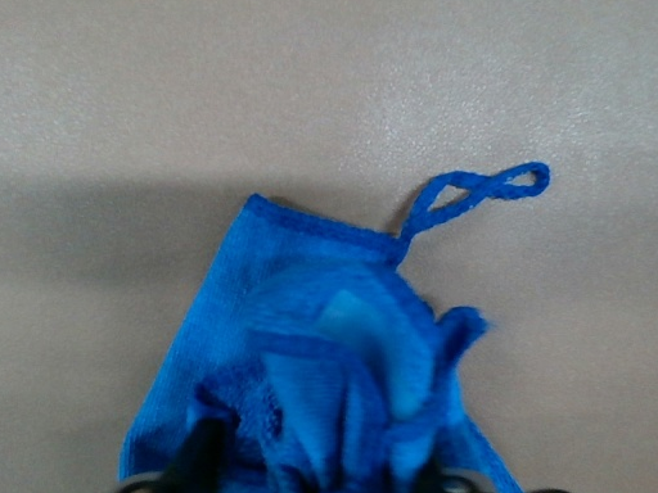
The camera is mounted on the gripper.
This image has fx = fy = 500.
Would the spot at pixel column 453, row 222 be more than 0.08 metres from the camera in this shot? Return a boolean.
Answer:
True
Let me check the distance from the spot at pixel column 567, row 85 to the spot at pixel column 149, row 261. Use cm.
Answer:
12.9 centimetres.
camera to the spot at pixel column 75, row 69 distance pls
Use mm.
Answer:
139 millimetres.
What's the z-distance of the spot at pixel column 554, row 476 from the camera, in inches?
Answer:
6.0 inches.
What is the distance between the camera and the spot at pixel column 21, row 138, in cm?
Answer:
14.2 centimetres.
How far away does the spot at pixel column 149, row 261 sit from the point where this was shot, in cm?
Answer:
14.6 centimetres.
